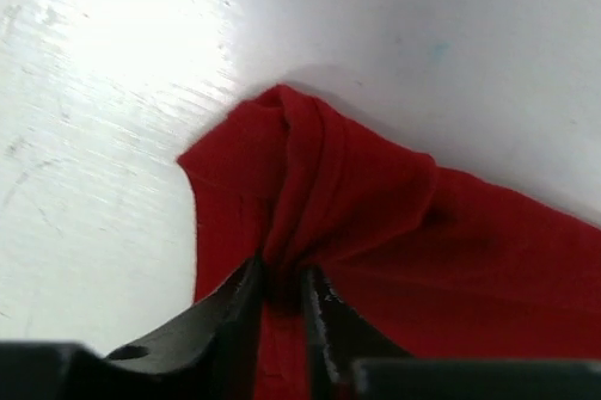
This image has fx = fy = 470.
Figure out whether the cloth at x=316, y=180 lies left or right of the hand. right
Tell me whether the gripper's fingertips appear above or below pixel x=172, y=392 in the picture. above
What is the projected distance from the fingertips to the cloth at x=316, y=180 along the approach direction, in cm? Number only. 1.1
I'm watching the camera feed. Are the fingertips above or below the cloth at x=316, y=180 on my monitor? below
